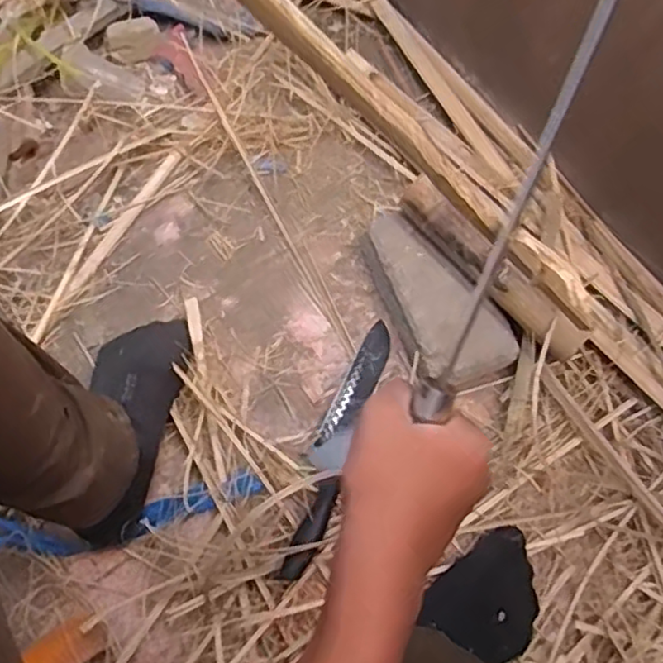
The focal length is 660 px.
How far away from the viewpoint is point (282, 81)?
2.794ft

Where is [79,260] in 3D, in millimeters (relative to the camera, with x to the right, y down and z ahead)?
(-296, -83, 776)

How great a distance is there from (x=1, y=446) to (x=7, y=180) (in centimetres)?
45.4

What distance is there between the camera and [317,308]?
0.781m

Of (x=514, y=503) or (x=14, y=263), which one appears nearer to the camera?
(x=514, y=503)

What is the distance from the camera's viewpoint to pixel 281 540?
66.8 cm

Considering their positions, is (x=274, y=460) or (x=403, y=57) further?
(x=403, y=57)

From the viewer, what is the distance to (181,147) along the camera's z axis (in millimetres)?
828

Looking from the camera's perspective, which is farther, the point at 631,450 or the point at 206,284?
the point at 206,284

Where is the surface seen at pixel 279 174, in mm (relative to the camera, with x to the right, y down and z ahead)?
(-66, -197, 832)

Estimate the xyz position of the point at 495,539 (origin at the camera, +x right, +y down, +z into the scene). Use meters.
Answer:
(0.163, 0.207, 0.656)

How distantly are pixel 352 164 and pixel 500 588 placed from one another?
0.522 metres

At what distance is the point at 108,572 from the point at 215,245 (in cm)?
38.2

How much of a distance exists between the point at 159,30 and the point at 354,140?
30.3cm

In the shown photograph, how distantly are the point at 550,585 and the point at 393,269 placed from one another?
0.368 meters

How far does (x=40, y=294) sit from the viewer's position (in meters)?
0.759

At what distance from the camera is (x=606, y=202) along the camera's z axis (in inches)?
29.88

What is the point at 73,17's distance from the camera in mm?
845

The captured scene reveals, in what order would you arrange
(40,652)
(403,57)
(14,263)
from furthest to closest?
(403,57) > (14,263) > (40,652)

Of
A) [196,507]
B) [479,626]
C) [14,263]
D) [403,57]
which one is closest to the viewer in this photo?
[479,626]

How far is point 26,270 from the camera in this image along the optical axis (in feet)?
2.504

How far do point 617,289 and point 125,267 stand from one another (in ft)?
1.870

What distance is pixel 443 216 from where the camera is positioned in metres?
0.701
